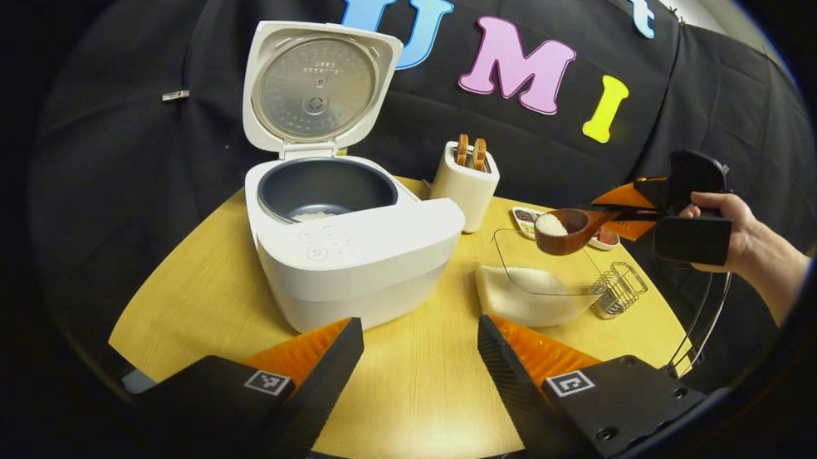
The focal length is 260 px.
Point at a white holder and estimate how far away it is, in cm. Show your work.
Pixel: (462, 184)
Opposite edges: (435, 178), (492, 197)
Size in pixels = √((492 - 435)² + (197 - 178)²) = 60 px
Physical size ≈ 12.9 cm
Distance = focal length × physical size / size in pixels = 260 × 12.9 / 60 = 55.9 cm
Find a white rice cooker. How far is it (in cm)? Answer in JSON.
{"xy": [355, 242], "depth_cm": 22.3}
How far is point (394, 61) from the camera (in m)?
0.39
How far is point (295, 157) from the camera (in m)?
0.42
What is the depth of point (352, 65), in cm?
36.0
